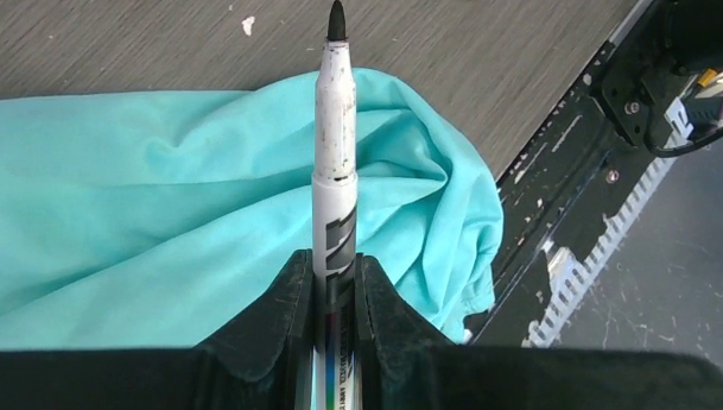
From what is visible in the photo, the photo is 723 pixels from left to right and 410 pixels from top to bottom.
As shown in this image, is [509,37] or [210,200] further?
[509,37]

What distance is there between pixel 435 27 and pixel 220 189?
17.3 cm

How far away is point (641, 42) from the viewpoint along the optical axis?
0.41 m

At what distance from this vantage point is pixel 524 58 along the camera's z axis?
367 mm

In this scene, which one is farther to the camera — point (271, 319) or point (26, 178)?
point (26, 178)

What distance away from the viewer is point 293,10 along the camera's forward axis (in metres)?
0.29

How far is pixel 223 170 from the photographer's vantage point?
261mm

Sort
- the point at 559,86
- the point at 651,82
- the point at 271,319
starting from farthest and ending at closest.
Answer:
1. the point at 651,82
2. the point at 559,86
3. the point at 271,319

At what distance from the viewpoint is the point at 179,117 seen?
0.819 ft

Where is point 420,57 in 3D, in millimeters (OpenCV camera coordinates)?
(37, -94, 329)

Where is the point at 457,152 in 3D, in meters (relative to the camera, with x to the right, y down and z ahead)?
(0.051, -0.028, 0.277)

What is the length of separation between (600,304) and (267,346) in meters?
0.41

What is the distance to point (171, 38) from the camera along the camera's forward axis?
0.26 m

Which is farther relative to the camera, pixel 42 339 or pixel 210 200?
pixel 210 200

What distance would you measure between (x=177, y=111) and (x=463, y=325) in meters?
0.23

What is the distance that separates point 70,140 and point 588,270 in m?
0.38

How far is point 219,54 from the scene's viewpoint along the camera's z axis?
0.892 feet

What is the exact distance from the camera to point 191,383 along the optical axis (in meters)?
0.04

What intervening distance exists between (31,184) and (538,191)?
32.3 centimetres

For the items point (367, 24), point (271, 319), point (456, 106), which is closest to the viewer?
point (271, 319)

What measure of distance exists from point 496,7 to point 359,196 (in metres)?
0.18

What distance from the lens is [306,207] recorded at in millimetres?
268

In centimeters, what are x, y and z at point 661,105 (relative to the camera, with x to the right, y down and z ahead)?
(24.2, -8.1, 42.4)
